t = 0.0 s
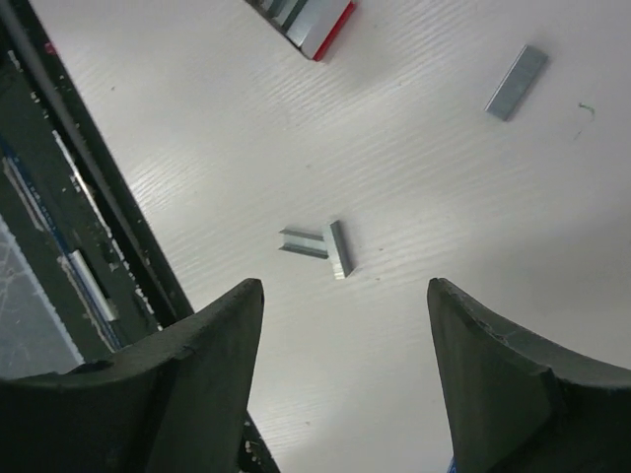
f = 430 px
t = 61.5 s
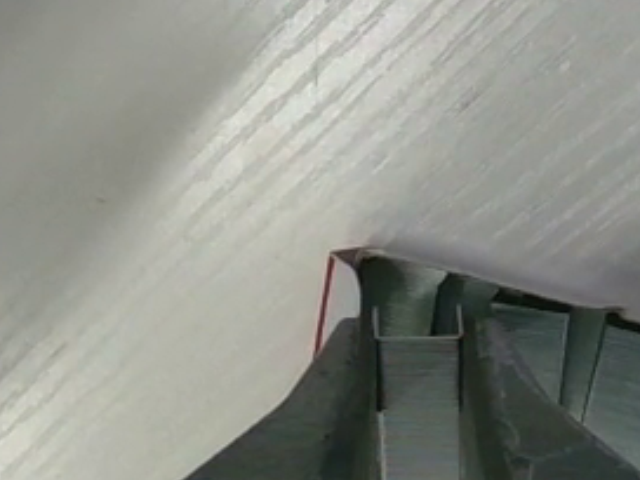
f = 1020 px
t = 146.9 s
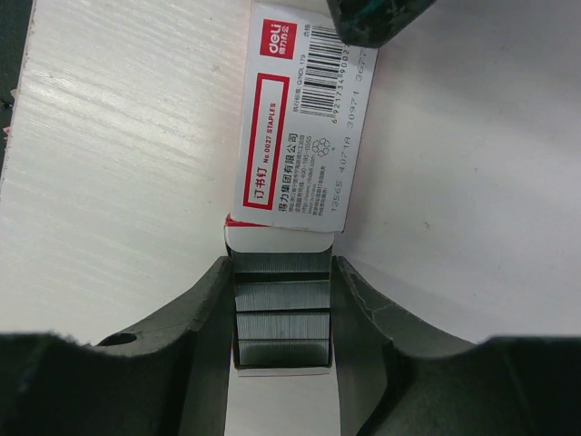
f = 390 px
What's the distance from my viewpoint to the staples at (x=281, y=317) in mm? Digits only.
148
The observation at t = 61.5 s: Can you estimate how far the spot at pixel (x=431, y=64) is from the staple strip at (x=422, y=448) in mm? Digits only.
59
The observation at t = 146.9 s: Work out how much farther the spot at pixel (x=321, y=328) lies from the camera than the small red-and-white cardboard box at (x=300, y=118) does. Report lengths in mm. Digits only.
27
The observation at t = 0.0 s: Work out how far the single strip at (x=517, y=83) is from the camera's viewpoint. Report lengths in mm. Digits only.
211
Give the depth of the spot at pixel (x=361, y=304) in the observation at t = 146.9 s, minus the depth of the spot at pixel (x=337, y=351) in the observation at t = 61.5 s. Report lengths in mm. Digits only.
-33
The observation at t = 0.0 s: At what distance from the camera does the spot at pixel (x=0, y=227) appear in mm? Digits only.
424
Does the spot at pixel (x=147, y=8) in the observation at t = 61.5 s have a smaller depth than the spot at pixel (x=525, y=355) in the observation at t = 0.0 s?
no
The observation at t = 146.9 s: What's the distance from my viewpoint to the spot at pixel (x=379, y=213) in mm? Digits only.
148
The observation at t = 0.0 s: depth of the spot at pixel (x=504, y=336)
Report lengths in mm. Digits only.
89
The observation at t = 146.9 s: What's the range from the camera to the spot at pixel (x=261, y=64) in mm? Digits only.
119
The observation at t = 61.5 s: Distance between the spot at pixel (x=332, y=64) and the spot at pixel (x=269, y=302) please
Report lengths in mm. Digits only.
42
